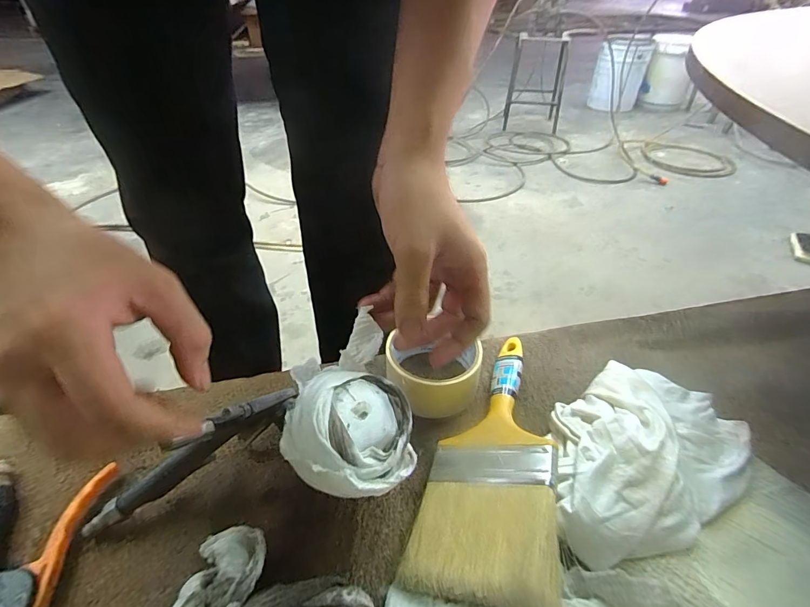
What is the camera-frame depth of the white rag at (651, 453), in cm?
30.9
